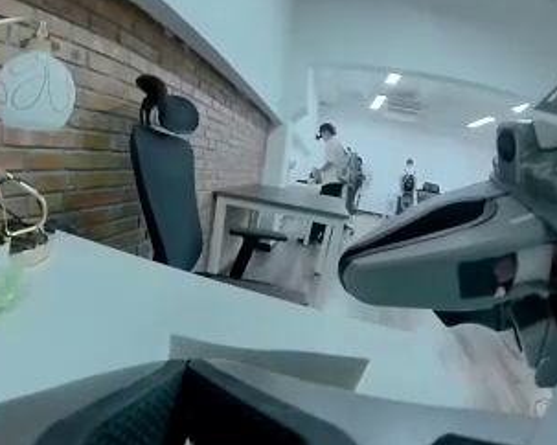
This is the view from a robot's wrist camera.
The z-distance from the camera to the surface at (32, 105) is 26.5 centimetres.
The vector from the surface at (204, 175) to the surface at (32, 105) has a length of 124.6 centimetres.
The surface at (399, 296) is at a depth of 13.8 centimetres.
In the real scene, the surface at (85, 142) and the surface at (164, 302) are separated by 59.7 centimetres, point to point.
Looking through the camera, the surface at (85, 142) is about 63.2 centimetres away.
Along the camera's viewing axis, the surface at (164, 302) is 33.0 centimetres out.
